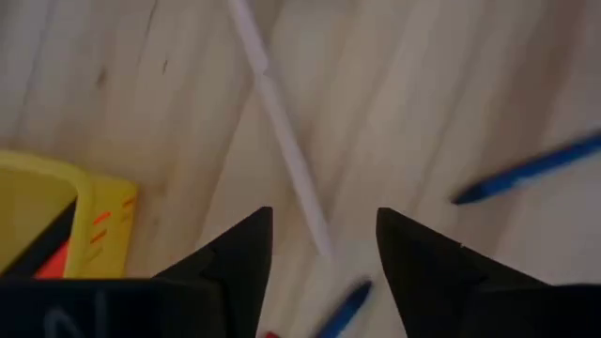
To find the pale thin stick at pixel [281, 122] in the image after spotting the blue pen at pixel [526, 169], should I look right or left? left
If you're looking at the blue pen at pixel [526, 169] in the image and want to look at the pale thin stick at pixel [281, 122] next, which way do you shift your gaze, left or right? left
